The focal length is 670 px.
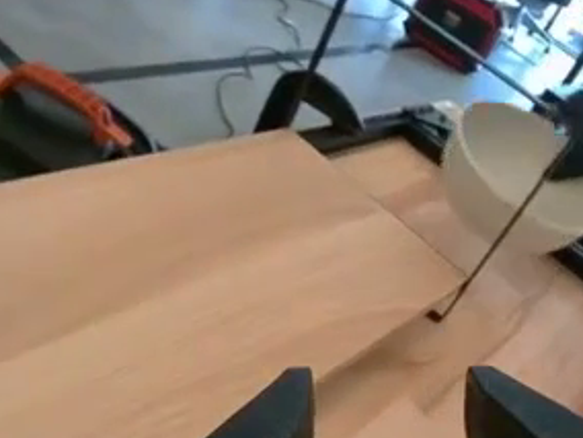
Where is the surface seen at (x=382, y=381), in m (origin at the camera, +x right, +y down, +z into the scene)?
(0.062, 0.109, 0.439)

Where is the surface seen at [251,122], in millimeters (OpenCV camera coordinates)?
(-153, -374, 2675)

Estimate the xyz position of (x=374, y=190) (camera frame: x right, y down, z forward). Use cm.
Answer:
(8.1, -2.7, 64.7)

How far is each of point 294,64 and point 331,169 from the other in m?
2.792

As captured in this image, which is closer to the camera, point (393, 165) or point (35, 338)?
point (35, 338)

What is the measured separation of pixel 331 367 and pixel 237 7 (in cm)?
343.4

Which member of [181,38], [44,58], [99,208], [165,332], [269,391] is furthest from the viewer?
[181,38]

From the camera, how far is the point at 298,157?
55.3cm

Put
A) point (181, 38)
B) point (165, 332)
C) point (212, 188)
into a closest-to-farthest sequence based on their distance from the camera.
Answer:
1. point (165, 332)
2. point (212, 188)
3. point (181, 38)

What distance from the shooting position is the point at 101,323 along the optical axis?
333 mm

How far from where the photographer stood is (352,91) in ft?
10.648

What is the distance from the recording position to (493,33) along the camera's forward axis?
3957 mm

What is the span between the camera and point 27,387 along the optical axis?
0.291m

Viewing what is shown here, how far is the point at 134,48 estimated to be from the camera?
2.772 m

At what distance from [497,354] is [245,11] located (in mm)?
3312

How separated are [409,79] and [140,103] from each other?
1.723 m

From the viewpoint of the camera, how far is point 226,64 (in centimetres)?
299.9

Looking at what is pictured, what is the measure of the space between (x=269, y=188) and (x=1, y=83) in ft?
2.270

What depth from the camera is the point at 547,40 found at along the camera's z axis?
406.9 cm

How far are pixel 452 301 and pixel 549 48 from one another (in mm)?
3987

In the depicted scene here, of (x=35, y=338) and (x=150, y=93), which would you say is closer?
(x=35, y=338)

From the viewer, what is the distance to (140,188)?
435 millimetres

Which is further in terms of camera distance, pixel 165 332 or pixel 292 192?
pixel 292 192
